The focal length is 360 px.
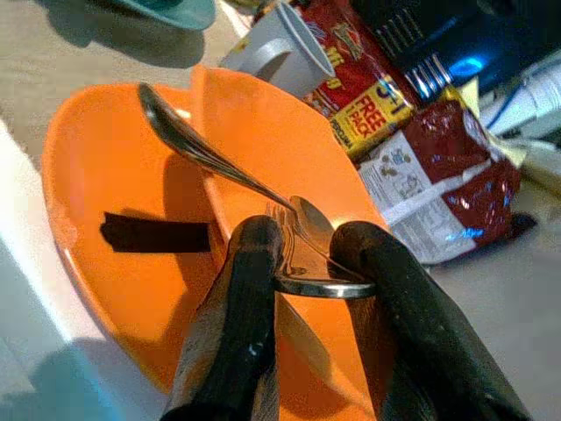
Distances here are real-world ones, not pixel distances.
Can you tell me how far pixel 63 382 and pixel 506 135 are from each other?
0.65m

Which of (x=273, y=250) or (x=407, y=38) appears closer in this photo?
(x=273, y=250)

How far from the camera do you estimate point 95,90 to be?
162mm

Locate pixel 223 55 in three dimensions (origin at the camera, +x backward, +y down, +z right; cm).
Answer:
(-35.2, -15.0, -5.7)

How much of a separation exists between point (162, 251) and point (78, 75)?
0.11m

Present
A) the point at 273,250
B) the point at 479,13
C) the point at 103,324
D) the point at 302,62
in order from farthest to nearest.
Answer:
the point at 479,13
the point at 302,62
the point at 103,324
the point at 273,250

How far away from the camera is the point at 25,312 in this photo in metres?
0.12

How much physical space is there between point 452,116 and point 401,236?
14.7 centimetres

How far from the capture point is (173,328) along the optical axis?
0.471ft

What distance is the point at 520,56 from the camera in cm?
51.6

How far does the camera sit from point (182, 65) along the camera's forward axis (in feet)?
0.91

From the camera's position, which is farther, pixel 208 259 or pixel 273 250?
pixel 208 259

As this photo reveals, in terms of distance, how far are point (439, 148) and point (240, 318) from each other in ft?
1.22

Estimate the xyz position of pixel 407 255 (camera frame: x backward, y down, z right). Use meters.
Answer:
(-0.078, 0.011, 0.028)

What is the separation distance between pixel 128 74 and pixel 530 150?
0.57m

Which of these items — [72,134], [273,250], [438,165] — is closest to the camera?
[273,250]

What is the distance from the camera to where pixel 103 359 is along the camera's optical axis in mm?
124

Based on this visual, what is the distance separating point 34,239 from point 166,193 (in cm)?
6.4

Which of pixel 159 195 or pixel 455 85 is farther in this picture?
pixel 455 85

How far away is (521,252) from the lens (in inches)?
13.78

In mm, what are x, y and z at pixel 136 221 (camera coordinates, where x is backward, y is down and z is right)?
(-156, 7, -64)

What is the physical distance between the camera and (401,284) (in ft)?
0.23

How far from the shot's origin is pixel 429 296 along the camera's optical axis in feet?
0.22
